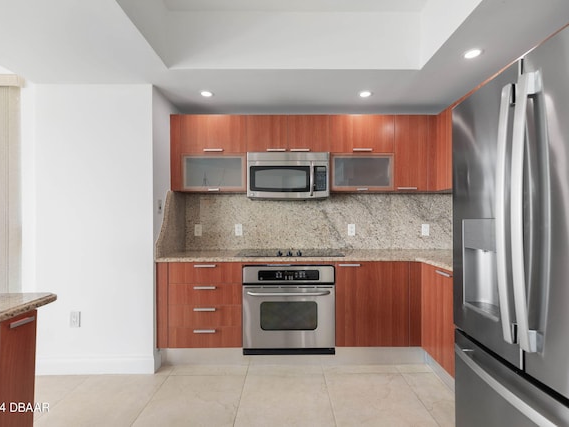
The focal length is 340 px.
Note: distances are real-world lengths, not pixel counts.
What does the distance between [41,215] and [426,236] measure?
333 cm

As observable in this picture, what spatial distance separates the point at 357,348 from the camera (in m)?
2.72

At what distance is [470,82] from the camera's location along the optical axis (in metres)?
2.51

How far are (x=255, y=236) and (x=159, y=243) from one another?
3.00 feet

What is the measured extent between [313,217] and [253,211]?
0.59 meters

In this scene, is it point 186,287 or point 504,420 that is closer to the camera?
point 504,420

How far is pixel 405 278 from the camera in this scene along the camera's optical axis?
2692mm

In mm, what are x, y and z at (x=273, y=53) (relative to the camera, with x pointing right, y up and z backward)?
(-74, 1102, -2329)

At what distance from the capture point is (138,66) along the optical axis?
2327 millimetres

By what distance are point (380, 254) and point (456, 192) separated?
1551 mm

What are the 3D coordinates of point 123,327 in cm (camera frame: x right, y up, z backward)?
(-125, -89, -264)

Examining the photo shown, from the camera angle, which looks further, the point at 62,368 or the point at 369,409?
the point at 62,368

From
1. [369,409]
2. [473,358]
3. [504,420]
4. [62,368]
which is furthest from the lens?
[62,368]

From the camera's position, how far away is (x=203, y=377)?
2544 millimetres

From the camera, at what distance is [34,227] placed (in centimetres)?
276

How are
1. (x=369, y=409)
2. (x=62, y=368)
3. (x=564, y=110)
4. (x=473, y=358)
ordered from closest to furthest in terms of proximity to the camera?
1. (x=564, y=110)
2. (x=473, y=358)
3. (x=369, y=409)
4. (x=62, y=368)

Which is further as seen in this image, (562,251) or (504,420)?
(504,420)

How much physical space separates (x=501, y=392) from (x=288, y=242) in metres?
2.34

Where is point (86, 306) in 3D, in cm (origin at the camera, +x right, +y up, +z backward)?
(-153, -72, -264)

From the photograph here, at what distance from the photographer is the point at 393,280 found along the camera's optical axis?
2.69m

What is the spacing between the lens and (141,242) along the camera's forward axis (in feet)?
8.72

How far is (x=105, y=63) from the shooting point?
2.29 metres

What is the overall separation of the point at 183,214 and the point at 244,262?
94cm
